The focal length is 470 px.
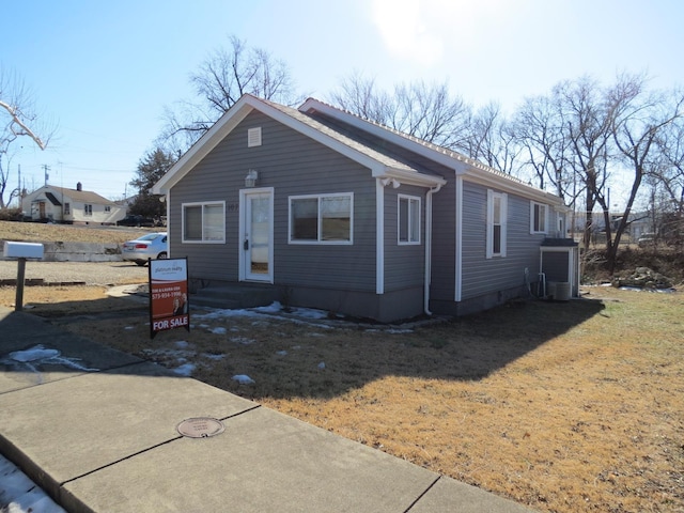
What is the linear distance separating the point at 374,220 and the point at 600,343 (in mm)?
4513

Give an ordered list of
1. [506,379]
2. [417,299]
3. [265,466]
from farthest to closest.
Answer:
1. [417,299]
2. [506,379]
3. [265,466]

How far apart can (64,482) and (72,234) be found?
2672 centimetres

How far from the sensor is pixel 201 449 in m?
3.29

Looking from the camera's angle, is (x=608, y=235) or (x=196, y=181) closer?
(x=196, y=181)

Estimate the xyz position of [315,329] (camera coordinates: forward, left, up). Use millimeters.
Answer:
(8023, 445, -1243)

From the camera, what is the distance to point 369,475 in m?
3.01

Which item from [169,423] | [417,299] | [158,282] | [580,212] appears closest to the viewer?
[169,423]

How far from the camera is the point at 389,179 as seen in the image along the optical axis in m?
8.88

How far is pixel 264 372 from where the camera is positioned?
536cm

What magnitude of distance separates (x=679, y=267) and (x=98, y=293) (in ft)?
76.0

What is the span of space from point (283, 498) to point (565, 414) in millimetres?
2960

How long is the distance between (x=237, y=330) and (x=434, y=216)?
5259 mm

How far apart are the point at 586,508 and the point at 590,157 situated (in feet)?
100

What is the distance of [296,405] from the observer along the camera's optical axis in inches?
171

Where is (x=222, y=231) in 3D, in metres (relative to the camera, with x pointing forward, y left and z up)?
(11.50, 2.90, 0.61)

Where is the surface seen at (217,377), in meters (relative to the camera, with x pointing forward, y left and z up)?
(5.08, 1.34, -1.30)

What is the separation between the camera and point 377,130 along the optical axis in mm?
11539

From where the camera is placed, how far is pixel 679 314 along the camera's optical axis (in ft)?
38.2

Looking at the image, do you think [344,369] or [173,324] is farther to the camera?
[173,324]

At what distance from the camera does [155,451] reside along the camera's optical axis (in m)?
3.25

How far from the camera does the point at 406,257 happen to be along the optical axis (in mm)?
9844

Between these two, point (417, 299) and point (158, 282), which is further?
point (417, 299)
